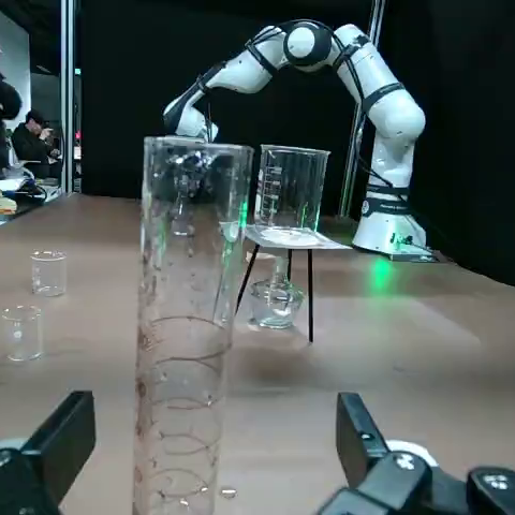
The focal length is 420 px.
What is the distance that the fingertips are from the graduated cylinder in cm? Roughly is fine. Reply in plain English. Something like 4 cm.
